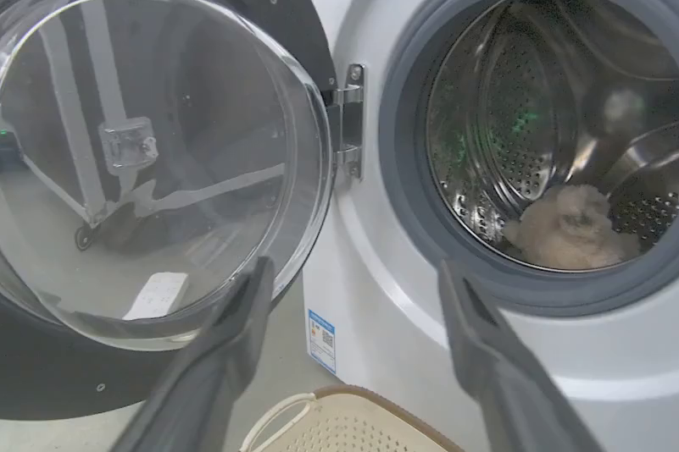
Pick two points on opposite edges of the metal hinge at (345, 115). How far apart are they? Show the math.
True span ≈ 12.4 cm
Edge pixels: (344, 171), (346, 71)
Span in pixels = sqrt((346 - 344)^2 + (171 - 71)^2) = 100 px
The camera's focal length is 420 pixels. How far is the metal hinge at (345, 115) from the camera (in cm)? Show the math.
Depth = focal length * true span / span in pixels = 420 * 12.4 / 100 = 52.1 cm
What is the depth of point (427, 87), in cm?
47.7
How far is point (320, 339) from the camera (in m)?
0.738
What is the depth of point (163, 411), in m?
0.069
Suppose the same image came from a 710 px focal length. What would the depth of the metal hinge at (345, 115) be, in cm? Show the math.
Depth = focal length * true span / span in pixels = 710 * 12.4 / 100 = 88.0 cm
